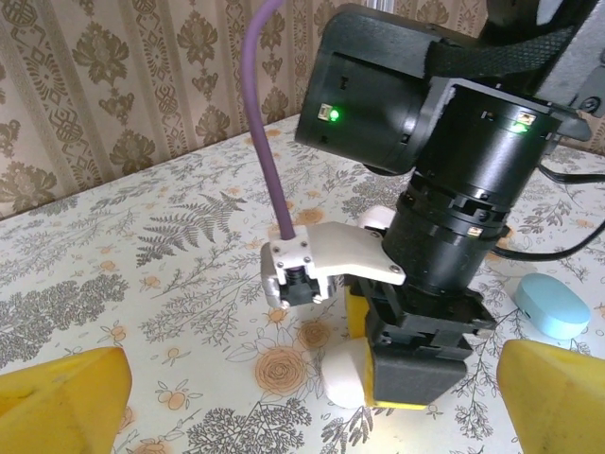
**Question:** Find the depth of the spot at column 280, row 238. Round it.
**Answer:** approximately 20 centimeters

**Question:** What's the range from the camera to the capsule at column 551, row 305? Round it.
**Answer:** approximately 30 centimeters

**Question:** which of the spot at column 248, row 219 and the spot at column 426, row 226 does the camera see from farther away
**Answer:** the spot at column 248, row 219

